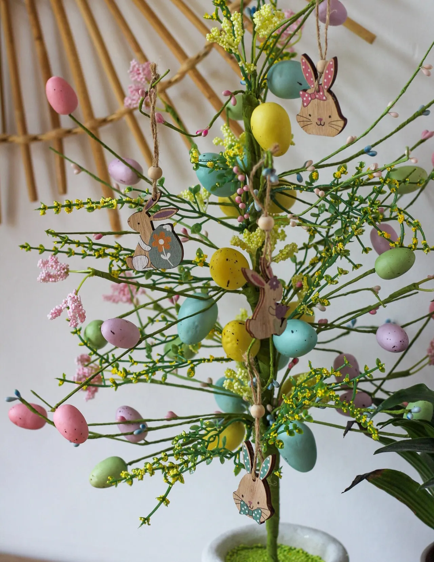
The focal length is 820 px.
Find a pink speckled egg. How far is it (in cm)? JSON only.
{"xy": [121, 332], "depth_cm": 61.3}
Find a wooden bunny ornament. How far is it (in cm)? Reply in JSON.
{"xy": [320, 101], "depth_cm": 60.3}
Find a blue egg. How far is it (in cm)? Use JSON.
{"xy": [197, 321], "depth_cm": 63.8}
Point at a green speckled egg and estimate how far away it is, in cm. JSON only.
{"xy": [394, 263], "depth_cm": 61.0}
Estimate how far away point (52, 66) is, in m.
0.90
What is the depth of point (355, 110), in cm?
80.9
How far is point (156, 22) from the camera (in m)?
0.83
